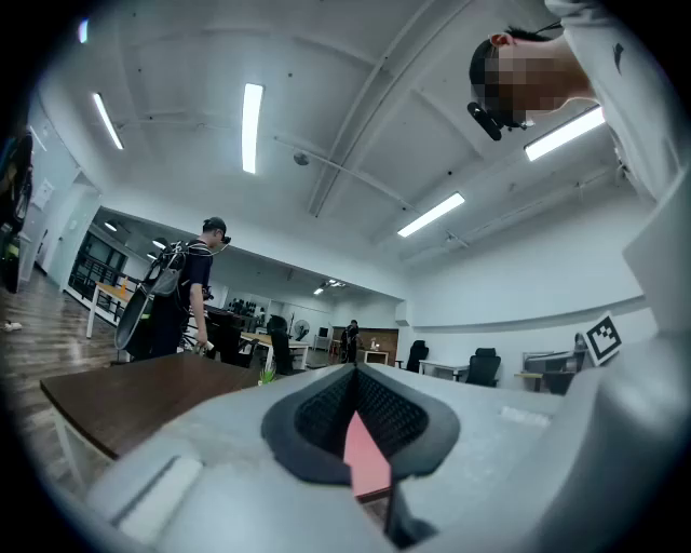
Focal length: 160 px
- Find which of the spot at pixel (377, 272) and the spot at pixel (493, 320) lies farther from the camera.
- the spot at pixel (377, 272)
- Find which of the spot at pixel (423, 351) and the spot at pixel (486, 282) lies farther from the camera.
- the spot at pixel (423, 351)
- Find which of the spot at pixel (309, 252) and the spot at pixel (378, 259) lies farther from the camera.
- the spot at pixel (378, 259)
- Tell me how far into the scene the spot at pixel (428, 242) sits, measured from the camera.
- 3.37 m
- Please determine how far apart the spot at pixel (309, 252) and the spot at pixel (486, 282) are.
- 3.34 m
